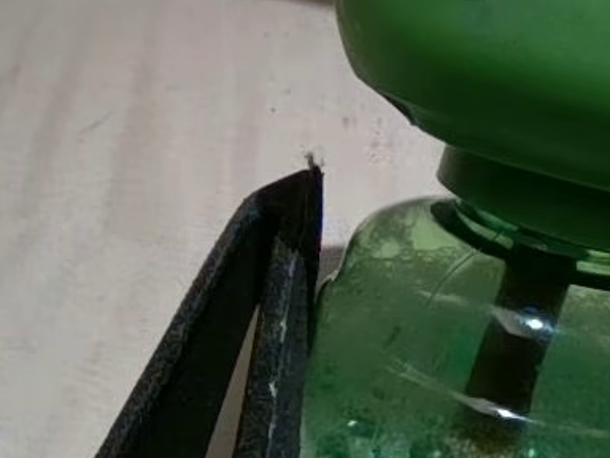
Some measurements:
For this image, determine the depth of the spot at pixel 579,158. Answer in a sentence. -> From the viewpoint of this photo, the spot at pixel 579,158 is 8.7 cm away.
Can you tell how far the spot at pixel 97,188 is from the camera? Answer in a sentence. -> Seen from the camera, the spot at pixel 97,188 lies at a depth of 17.3 cm.
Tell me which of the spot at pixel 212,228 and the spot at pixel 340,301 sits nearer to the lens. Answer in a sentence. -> Of the spot at pixel 212,228 and the spot at pixel 340,301, nearest the camera position is the spot at pixel 340,301.
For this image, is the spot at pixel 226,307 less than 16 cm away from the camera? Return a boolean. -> true
